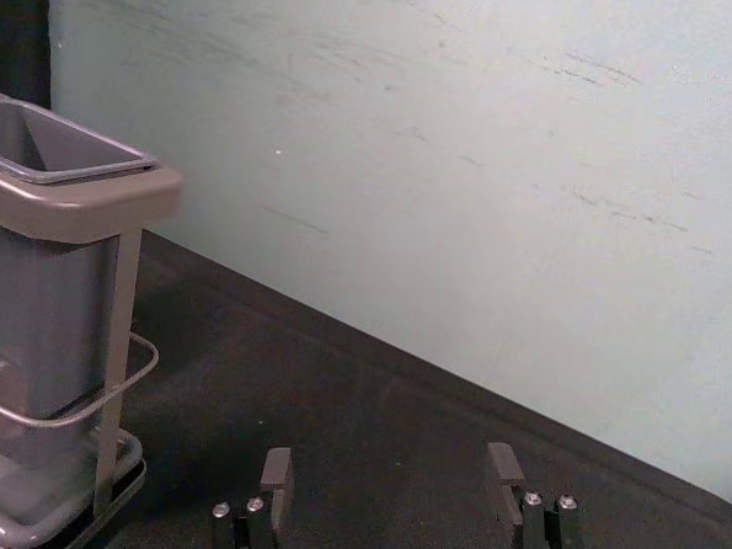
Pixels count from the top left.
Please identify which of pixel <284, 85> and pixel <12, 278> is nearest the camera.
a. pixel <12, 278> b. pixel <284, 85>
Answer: a. pixel <12, 278>
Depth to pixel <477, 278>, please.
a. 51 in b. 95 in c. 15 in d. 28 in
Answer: d. 28 in
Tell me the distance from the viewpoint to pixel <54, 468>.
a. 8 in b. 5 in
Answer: a. 8 in
